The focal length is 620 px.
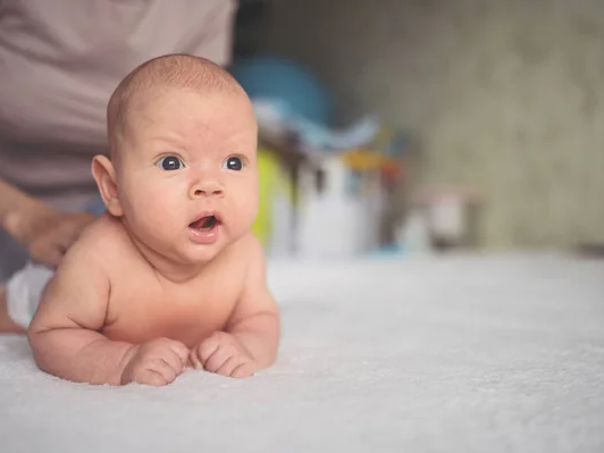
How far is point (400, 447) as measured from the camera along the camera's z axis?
403 millimetres

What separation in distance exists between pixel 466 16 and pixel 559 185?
3.30ft

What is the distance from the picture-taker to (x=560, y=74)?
3084 mm

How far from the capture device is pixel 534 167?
10.3 feet

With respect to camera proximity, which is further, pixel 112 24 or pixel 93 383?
pixel 112 24

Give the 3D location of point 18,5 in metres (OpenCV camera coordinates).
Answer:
(-0.39, -0.30, 0.84)

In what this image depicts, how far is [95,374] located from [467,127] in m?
2.98

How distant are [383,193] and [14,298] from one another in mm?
2625

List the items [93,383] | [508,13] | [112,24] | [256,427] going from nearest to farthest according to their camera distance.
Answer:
[256,427] → [93,383] → [112,24] → [508,13]

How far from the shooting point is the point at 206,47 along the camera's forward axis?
979 mm

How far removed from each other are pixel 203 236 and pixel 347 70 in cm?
310

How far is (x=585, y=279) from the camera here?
1.61m

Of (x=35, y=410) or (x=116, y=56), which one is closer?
(x=35, y=410)

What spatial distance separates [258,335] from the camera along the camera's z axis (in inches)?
25.7

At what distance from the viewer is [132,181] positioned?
1.86 feet

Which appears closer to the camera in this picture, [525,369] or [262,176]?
[525,369]

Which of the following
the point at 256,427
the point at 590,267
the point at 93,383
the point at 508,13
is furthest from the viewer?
the point at 508,13

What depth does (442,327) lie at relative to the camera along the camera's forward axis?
88 cm

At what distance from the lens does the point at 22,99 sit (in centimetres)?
88

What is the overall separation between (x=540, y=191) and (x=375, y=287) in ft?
6.56

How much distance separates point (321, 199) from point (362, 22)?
1.22m

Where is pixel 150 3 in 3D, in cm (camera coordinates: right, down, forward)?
(-22, -32, 90)

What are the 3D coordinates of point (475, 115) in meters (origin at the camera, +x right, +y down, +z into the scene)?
(0.91, -0.58, 3.25)
